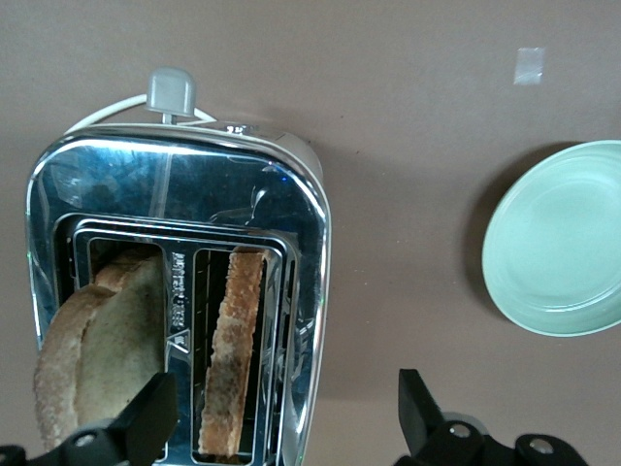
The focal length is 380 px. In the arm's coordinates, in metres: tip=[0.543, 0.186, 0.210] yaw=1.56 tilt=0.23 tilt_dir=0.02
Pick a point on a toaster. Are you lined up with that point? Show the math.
Toaster: at (201, 189)
Where the gripper would land: (293, 333)
Gap right in the picture ≈ -0.039 m
Gap up in the picture ≈ 0.079 m
Picture right, in the arm's axes = (cos(yaw), sin(yaw)) = (cos(1.56), sin(1.56)) = (0.011, 1.000)
Picture up, in the arm's axes = (-sin(yaw), cos(yaw)) = (-1.000, 0.011)
Move = gap right × picture right + gap up × picture up = -0.039 × (0.011, 1.000) + 0.079 × (-1.000, 0.011) = (-0.079, -0.038) m
Target = tip + move = (0.543, 0.186) + (-0.079, -0.038) = (0.464, 0.148) m
Distance to move = √((-0.079)² + (-0.038)²) = 0.088 m
Lined up (within 0.02 m)? 0.088 ≥ 0.02, so no
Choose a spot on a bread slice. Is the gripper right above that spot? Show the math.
Bread slice: at (227, 374)
Where the gripper would land: (293, 333)
Gap right in the picture ≈ -0.035 m
Gap up in the picture ≈ -0.017 m
Picture right, in the arm's axes = (cos(yaw), sin(yaw)) = (cos(1.56), sin(1.56)) = (0.011, 1.000)
Picture up, in the arm's axes = (-sin(yaw), cos(yaw)) = (-1.000, 0.011)
Move = gap right × picture right + gap up × picture up = -0.035 × (0.011, 1.000) + (-0.017) × (-1.000, 0.011) = (0.017, -0.035) m
Target = tip + move = (0.543, 0.186) + (0.017, -0.035) = (0.560, 0.151) m
Distance to move = √(0.017² + (-0.035)²) = 0.039 m
Lined up (within 0.02 m)? 0.039 ≥ 0.02, so no
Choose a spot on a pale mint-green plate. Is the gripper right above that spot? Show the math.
Pale mint-green plate: at (553, 237)
Where the gripper would land: (293, 333)
Gap right in the picture ≈ 0.251 m
Gap up in the picture ≈ -0.010 m (measured in the arm's xy plane; from this camera angle, the point appears above the landing spot)
Picture right, in the arm's axes = (cos(yaw), sin(yaw)) = (cos(1.56), sin(1.56)) = (0.011, 1.000)
Picture up, in the arm's axes = (-sin(yaw), cos(yaw)) = (-1.000, 0.011)
Move = gap right × picture right + gap up × picture up = 0.251 × (0.011, 1.000) + (-0.010) × (-1.000, 0.011) = (0.013, 0.251) m
Target = tip + move = (0.543, 0.186) + (0.013, 0.251) = (0.556, 0.437) m
Distance to move = √(0.013² + 0.251²) = 0.251 m
Lined up (within 0.02 m)? 0.251 ≥ 0.02, so no
